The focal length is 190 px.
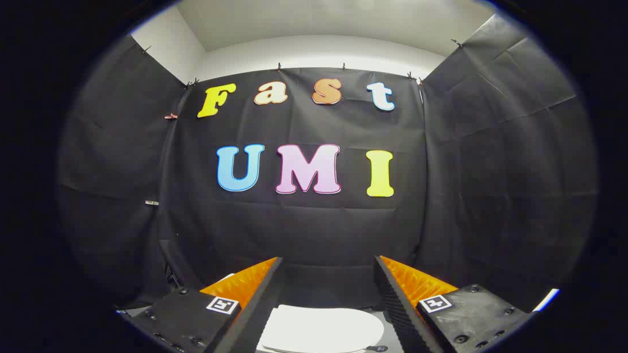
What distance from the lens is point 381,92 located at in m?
1.220

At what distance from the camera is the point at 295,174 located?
40.20 inches

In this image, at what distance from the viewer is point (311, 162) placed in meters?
1.041

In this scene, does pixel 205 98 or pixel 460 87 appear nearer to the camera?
pixel 460 87

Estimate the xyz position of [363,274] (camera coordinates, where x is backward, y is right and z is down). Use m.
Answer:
(-0.908, 0.274, 0.645)

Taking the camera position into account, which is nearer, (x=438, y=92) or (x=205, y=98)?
(x=438, y=92)

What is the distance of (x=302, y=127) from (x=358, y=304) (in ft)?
4.337

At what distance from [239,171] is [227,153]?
0.169 metres

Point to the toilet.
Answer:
[317,343]

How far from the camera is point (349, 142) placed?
3.577ft

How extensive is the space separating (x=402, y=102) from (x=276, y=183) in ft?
3.642

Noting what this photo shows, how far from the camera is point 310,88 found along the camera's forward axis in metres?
1.227

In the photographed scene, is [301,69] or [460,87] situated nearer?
[460,87]

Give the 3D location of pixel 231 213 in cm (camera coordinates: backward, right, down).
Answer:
(-97.3, -47.4, 23.3)

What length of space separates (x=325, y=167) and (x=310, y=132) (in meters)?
0.274

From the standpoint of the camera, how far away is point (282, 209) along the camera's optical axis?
0.974 meters

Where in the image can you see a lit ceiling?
[326, 12]

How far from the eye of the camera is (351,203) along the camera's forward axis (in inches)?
38.75

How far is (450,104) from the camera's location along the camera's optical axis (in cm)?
90.4
